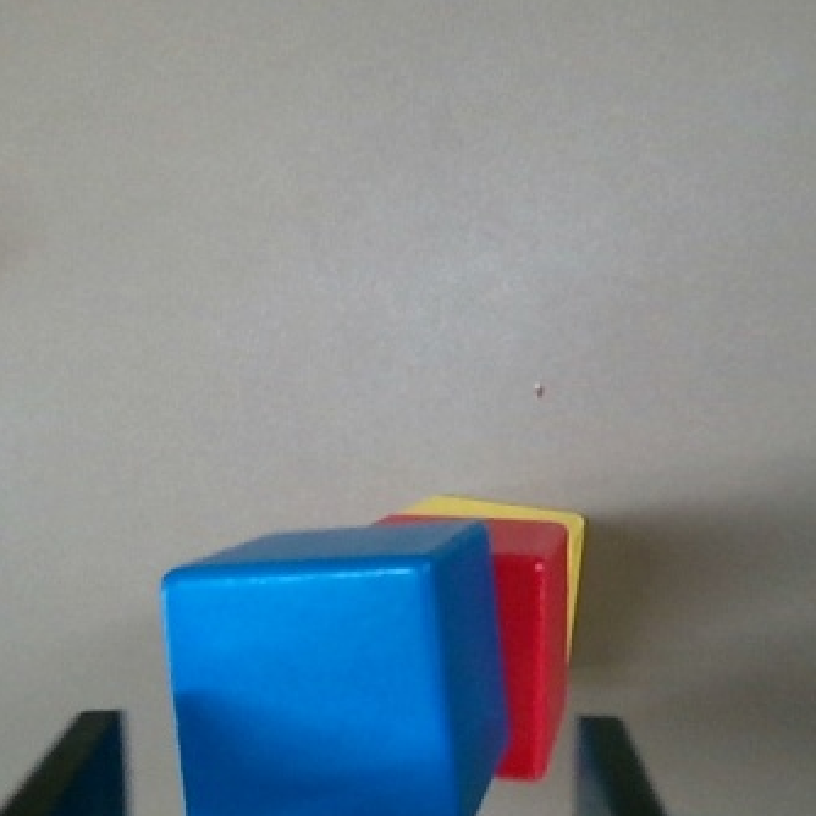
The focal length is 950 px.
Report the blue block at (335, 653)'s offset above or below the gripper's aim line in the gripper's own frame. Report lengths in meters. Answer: 0.023 meters up
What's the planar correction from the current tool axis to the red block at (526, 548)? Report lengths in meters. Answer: 0.033 meters right / 0.028 meters up
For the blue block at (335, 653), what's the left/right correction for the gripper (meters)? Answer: 0.003 meters left
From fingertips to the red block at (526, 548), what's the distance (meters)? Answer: About 0.054 meters
